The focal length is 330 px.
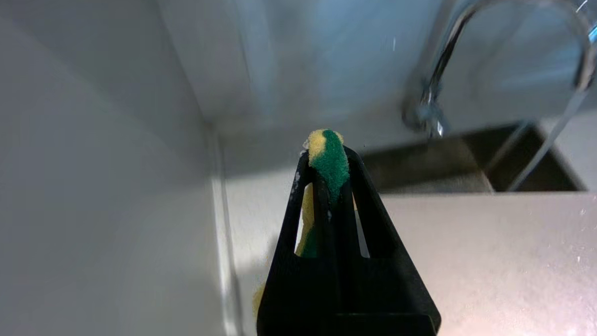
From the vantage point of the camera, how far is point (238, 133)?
0.690 meters

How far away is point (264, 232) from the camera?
588 mm

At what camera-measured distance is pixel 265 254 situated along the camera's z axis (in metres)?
0.566

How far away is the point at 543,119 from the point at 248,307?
2.411 feet

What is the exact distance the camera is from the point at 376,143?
2.243ft

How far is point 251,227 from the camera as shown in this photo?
593 mm

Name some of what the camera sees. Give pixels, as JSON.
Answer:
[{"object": "green-and-yellow sponge", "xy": [328, 154]}, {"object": "tabletop", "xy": [479, 266]}]

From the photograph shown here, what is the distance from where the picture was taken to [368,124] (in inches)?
27.73

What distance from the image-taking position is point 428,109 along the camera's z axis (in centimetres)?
63.3

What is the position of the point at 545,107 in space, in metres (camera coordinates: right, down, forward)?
(0.557, -0.136, 0.724)

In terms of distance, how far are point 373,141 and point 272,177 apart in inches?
8.93

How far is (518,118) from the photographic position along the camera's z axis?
0.709 meters

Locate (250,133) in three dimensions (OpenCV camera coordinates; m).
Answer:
(-0.102, -0.073, 0.694)
